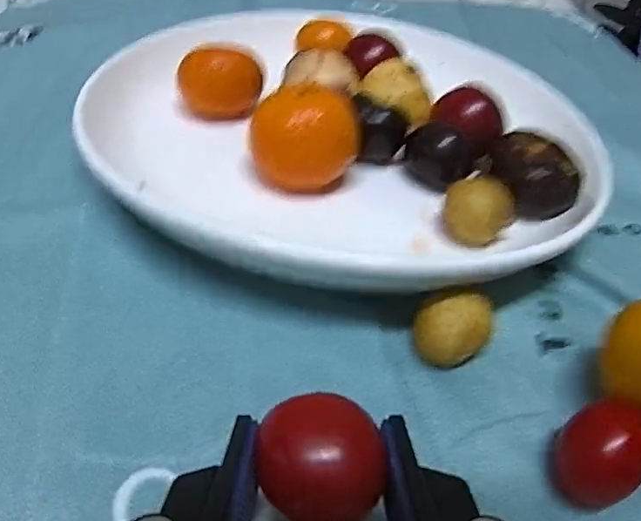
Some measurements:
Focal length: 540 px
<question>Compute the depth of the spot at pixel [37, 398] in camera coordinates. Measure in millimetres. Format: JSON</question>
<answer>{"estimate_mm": 143}</answer>
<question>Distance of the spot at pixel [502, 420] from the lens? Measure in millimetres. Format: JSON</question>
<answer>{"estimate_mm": 158}</answer>
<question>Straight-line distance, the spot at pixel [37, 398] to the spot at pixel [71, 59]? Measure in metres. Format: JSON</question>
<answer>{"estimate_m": 0.26}</answer>
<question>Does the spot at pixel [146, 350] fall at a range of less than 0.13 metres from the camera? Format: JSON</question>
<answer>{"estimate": false}</answer>
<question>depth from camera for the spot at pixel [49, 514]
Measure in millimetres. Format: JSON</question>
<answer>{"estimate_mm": 118}</answer>
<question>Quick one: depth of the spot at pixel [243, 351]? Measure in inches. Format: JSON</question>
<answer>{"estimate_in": 7}</answer>
